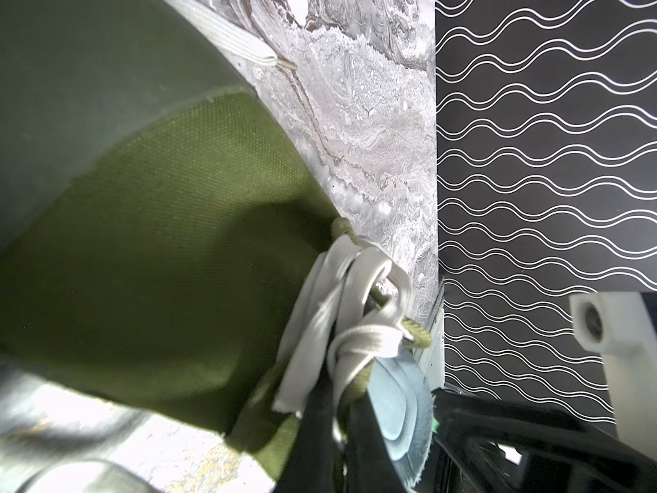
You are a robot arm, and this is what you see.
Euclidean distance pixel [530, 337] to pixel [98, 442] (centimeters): 61.3
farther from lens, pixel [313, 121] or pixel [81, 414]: pixel [313, 121]
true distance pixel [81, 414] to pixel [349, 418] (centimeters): 9.1
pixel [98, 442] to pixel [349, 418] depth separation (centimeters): 3.0
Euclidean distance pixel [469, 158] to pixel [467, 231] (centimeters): 12.2
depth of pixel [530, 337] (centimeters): 50.2
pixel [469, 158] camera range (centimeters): 43.8
